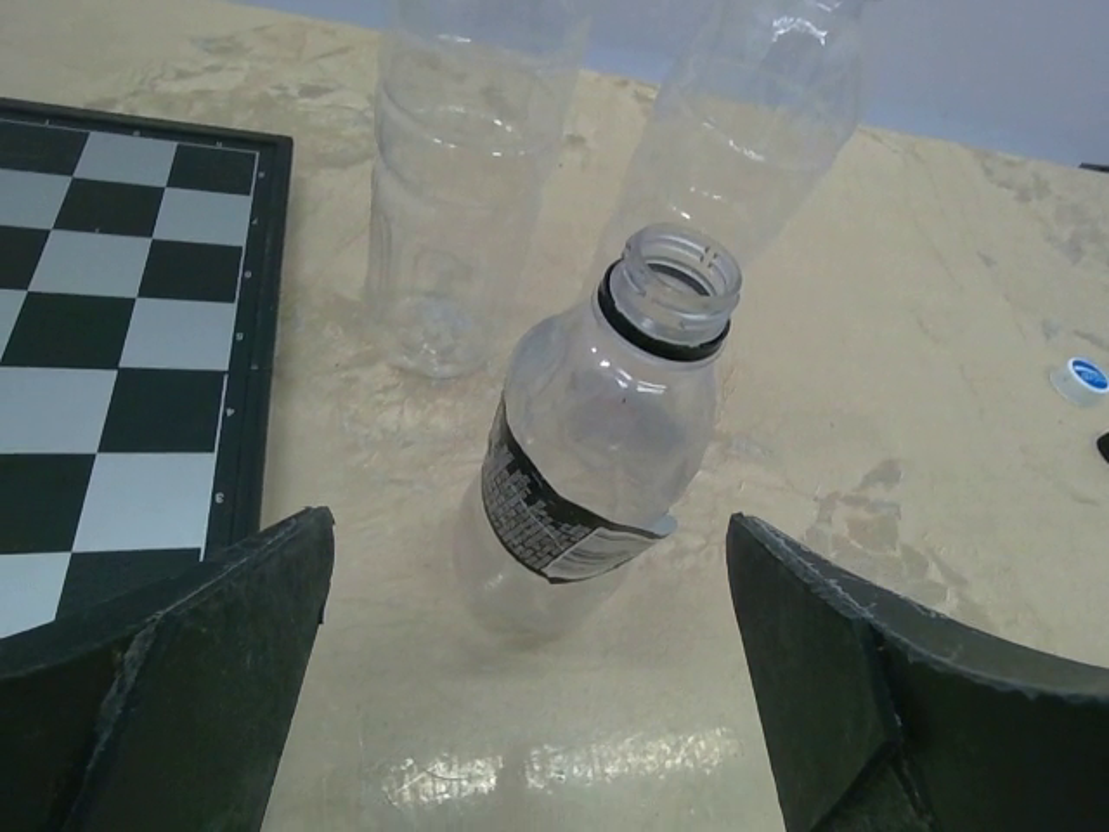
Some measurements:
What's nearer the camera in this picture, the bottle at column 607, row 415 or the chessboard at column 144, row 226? the bottle
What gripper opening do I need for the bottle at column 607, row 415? approximately 5.4 cm
